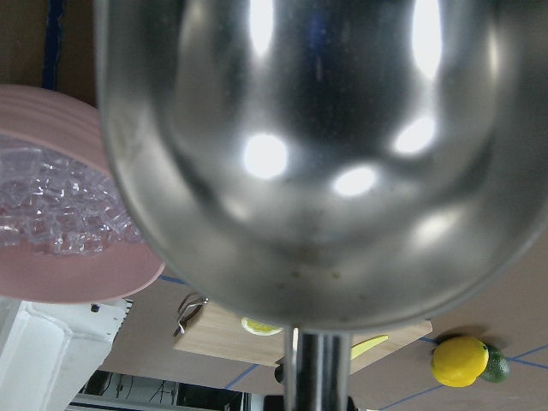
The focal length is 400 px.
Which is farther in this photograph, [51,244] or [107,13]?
[51,244]

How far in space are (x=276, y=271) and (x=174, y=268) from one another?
2.6 centimetres

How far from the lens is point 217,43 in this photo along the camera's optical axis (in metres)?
0.10

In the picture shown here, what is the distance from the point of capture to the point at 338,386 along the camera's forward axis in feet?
0.31

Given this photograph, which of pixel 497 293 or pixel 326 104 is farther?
pixel 497 293

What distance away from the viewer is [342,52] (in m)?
0.10

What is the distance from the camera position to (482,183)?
10.0cm

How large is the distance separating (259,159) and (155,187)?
0.03 meters

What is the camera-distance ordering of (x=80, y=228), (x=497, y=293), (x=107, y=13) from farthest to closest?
(x=497, y=293) > (x=80, y=228) > (x=107, y=13)

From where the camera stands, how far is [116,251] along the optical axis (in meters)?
0.36

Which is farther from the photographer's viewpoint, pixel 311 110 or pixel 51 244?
pixel 51 244

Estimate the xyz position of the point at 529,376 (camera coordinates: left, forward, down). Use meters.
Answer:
(-0.513, 0.793, 0.347)

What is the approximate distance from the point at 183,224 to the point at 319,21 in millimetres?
62

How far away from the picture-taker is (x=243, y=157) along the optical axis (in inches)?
4.15

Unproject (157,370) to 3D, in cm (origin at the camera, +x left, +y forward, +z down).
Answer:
(22.7, 76.6, 32.2)

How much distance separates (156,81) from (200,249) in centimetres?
4.4

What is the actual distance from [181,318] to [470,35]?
55.2 centimetres

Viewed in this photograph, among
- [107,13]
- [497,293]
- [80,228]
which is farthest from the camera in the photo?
[497,293]

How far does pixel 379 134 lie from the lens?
105 millimetres

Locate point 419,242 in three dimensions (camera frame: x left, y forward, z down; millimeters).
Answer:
(-37, 100, 10)

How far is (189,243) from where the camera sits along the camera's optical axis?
10.1cm

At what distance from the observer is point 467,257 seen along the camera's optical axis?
100 millimetres
